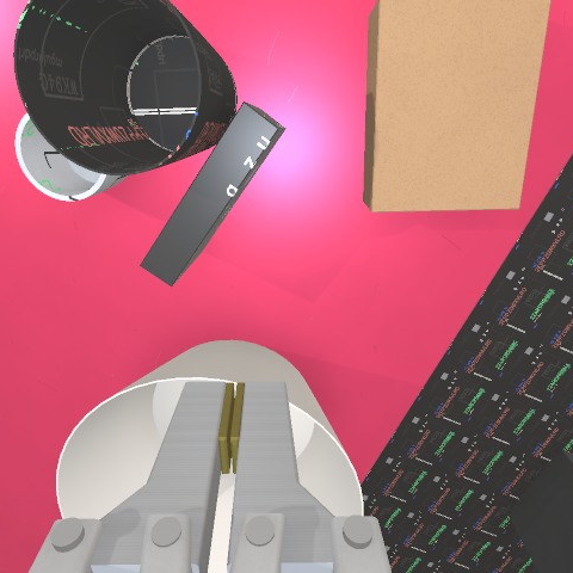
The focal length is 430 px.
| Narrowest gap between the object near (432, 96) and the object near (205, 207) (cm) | 6.7 |
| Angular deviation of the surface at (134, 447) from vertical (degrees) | 16 |
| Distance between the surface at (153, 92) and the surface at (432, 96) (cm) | 22.1 |
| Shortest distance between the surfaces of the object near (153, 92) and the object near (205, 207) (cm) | 0.8 |
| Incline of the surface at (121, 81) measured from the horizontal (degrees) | 88 |
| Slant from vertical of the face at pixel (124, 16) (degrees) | 2 |
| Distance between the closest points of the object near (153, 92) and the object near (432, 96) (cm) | 10.5 |
